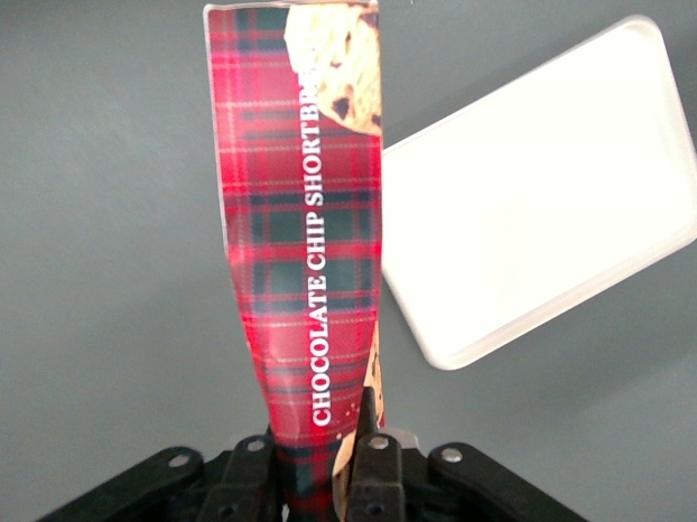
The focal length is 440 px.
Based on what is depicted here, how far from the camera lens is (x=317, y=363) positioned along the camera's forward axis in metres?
0.112

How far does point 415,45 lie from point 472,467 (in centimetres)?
43.9

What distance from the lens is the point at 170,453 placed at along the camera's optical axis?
0.111 meters

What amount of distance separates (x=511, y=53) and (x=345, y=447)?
0.471 m

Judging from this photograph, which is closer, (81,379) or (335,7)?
(335,7)

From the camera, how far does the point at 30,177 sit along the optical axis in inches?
16.72

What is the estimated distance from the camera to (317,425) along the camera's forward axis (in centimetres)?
11.4

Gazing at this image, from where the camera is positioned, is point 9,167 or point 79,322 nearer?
point 9,167

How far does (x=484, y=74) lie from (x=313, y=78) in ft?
1.375

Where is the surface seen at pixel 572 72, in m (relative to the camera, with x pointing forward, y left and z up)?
(0.468, -0.244, 0.206)

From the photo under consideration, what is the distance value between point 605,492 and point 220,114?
2.310 ft

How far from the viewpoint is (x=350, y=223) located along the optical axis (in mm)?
108

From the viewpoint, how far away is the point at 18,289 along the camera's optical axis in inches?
17.44

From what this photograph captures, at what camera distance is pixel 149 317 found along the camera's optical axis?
465mm

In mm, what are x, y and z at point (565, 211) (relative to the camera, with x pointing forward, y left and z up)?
(499, -252, 58)

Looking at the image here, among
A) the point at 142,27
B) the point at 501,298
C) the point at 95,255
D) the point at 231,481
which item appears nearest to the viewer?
the point at 231,481

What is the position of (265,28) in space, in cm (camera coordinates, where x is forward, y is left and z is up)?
(10.0, 1.9, 5.3)

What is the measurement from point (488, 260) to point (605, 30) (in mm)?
276

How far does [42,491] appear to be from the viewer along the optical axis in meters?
0.487

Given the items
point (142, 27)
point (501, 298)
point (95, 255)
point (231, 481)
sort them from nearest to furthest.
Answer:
1. point (231, 481)
2. point (142, 27)
3. point (95, 255)
4. point (501, 298)

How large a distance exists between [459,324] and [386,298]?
96 millimetres

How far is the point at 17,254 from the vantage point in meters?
0.437

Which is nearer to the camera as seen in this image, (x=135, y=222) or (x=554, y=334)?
(x=135, y=222)
